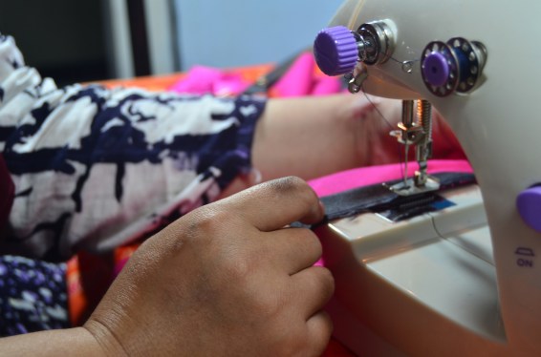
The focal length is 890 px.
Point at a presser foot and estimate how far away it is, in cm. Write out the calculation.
Pixel: (414, 187)
Opposite edges: (385, 186), (439, 184)
Size in the image = sqrt((439 - 385)^2 + (186 - 184)^2) = 54 px
Physical size ≈ 2.3 cm
Depth = focal length * physical size / size in the image = 890 * 2.3 / 54 = 37.9 cm
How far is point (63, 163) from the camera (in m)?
0.45
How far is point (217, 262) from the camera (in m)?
0.33
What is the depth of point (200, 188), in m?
0.47
